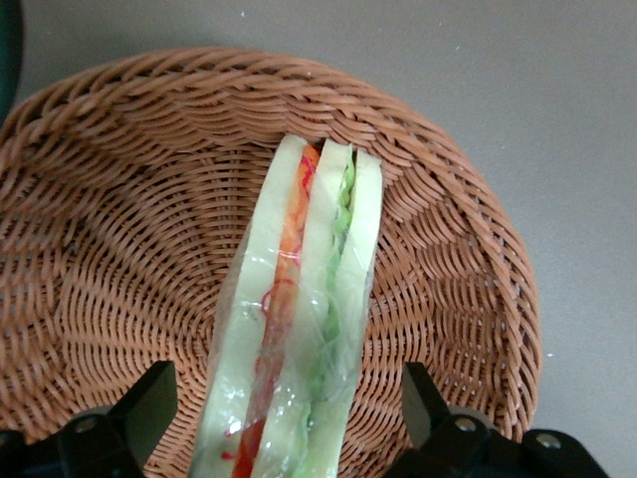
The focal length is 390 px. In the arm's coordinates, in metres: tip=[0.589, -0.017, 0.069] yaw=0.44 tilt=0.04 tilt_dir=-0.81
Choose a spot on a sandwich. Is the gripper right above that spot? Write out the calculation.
Sandwich: pixel (299, 328)
Going straight down, the gripper lands at: (292, 367)
Error right in the picture ≈ 0.005 m
Error up in the picture ≈ 0.029 m
Picture right, in the arm's axes = (cos(yaw), sin(yaw)) = (cos(0.44), sin(0.44)) = (0.905, 0.426)
Picture up, in the arm's axes = (-sin(yaw), cos(yaw)) = (-0.426, 0.905)
Move = error right × picture right + error up × picture up = 0.005 × (0.905, 0.426) + 0.029 × (-0.426, 0.905) = (-0.008, 0.028) m
New position = tip + move = (0.589, -0.017) + (-0.008, 0.028) = (0.581, 0.011) m
Distance to move = √((-0.008)² + 0.028²) = 0.029 m
Lined up (within 0.02 m)? 0.029 ≥ 0.02, so no
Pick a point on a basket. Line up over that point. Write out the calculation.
Basket: pixel (118, 219)
Going straight down, the gripper lands at: (292, 367)
Error right in the picture ≈ -0.094 m
Error up in the picture ≈ 0.056 m
Picture right, in the arm's axes = (cos(yaw), sin(yaw)) = (cos(0.44), sin(0.44)) = (0.905, 0.426)
Picture up, in the arm's axes = (-sin(yaw), cos(yaw)) = (-0.426, 0.905)
Move = error right × picture right + error up × picture up = -0.094 × (0.905, 0.426) + 0.056 × (-0.426, 0.905) = (-0.109, 0.011) m
New position = tip + move = (0.589, -0.017) + (-0.109, 0.011) = (0.480, -0.006) m
Distance to move = √((-0.109)² + 0.011²) = 0.110 m
Lined up before moving (within 0.02 m)? 0.110 ≥ 0.02, so no
